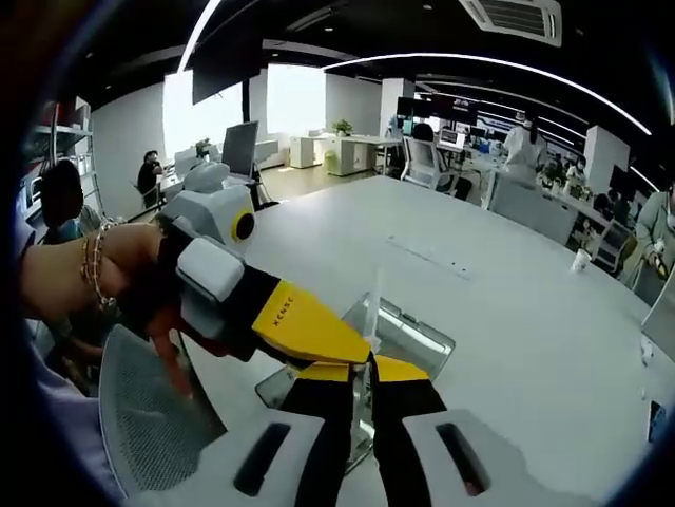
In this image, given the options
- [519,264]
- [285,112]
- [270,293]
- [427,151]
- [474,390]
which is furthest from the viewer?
[285,112]

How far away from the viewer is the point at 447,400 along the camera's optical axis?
264mm

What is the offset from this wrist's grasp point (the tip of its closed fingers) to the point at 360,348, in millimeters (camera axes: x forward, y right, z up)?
(-37, -8, 16)

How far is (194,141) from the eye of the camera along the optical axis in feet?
8.821

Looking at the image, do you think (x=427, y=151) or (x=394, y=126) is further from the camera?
(x=394, y=126)

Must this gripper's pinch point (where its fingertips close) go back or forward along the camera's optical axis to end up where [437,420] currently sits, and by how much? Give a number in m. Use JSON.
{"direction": "back", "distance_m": 0.078}

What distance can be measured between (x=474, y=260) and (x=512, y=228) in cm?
43.4

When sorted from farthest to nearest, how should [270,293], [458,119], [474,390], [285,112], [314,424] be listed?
[285,112] > [458,119] > [474,390] > [270,293] > [314,424]

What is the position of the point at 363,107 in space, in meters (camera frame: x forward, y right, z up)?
(5.090, 0.276, 4.072)

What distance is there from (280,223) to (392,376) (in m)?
0.710

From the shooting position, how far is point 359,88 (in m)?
4.691

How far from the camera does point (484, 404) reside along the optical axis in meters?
0.247

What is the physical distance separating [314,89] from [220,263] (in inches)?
219.32

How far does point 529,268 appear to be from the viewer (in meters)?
0.553

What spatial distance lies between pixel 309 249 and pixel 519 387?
0.585 m

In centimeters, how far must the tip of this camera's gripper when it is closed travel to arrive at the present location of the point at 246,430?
26.3

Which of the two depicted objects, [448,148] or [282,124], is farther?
[282,124]

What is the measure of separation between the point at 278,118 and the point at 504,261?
4856mm

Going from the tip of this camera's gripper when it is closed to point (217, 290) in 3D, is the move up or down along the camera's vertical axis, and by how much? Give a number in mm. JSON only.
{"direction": "up", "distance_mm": 41}

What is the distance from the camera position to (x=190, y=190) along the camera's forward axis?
0.446 feet

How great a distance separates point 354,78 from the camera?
14.592 feet

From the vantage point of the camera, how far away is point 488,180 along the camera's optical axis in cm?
220.1

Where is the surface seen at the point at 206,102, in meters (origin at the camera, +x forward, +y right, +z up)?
(2.474, -2.506, 2.615)

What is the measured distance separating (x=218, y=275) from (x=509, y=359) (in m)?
0.458

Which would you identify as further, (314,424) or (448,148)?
(448,148)

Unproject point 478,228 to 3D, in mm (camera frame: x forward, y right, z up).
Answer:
(761, 484, 108)

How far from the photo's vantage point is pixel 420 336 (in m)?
0.295
